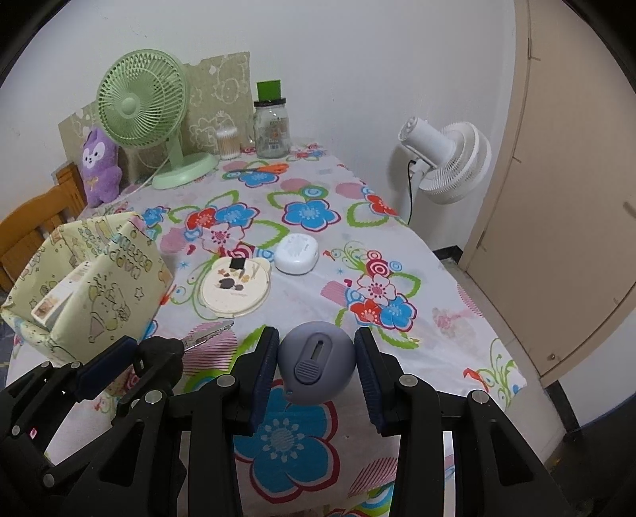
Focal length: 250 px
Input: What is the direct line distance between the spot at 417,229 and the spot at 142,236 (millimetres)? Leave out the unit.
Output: 1094
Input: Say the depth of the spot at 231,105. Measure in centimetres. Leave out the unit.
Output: 49.9
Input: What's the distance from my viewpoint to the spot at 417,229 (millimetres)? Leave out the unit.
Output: 1062
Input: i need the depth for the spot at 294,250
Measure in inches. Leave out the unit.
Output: 10.0
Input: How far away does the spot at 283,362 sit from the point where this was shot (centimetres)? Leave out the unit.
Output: 11.0
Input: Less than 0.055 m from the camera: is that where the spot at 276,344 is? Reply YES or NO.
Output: NO.
